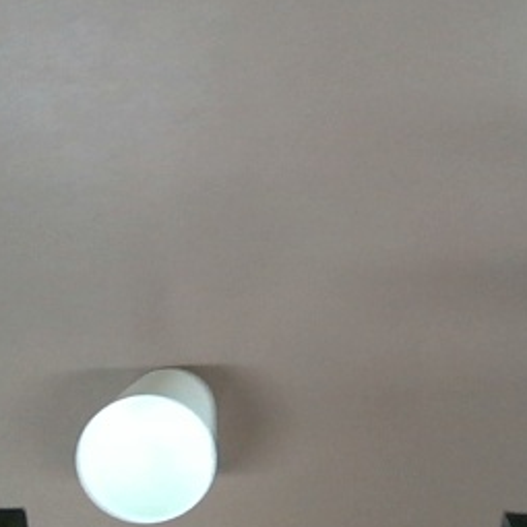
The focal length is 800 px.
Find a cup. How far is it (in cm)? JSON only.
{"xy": [149, 453], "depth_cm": 45.0}
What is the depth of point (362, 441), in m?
0.54
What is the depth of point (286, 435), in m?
0.54
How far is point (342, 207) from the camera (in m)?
0.51
